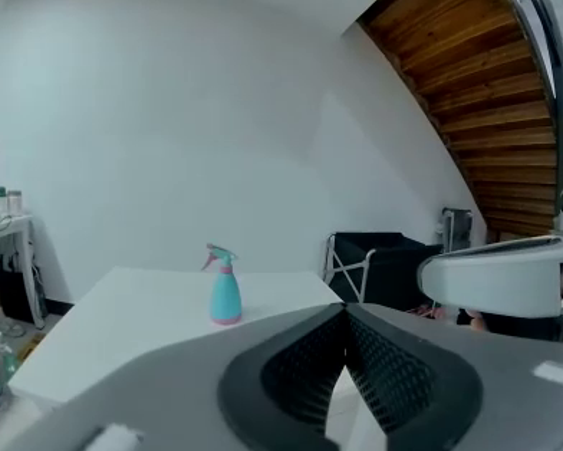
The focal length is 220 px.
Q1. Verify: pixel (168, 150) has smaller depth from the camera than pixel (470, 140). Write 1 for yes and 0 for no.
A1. 1

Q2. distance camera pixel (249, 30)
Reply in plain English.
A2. From the viewpoint of this photo, pixel (249, 30) is 1.26 meters away.

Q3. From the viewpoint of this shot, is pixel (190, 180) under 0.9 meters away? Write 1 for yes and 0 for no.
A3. 0

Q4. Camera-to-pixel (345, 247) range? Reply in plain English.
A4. Pixel (345, 247) sits 1.49 meters from the camera.

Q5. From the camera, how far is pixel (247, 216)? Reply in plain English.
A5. Looking through the camera, pixel (247, 216) is about 1.54 meters away.

